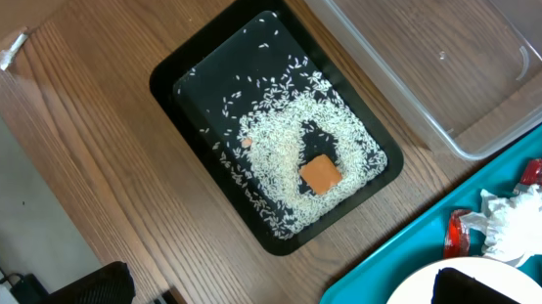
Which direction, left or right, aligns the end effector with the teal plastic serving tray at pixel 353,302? Right
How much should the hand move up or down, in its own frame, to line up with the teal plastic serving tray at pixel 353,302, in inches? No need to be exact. 10 inches down
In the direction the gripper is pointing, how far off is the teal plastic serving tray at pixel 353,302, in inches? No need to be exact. About 8 inches
